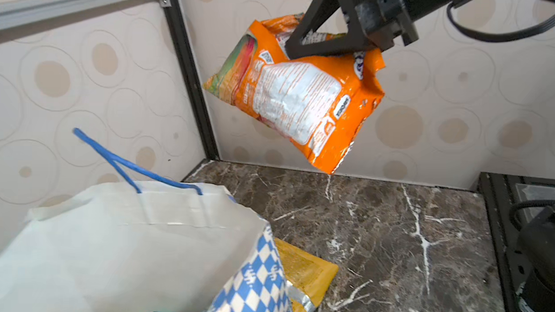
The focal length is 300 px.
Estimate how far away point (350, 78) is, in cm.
23.7
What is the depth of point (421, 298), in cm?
45.8
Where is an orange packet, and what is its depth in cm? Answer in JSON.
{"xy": [314, 97], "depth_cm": 22.3}
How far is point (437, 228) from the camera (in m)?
0.566
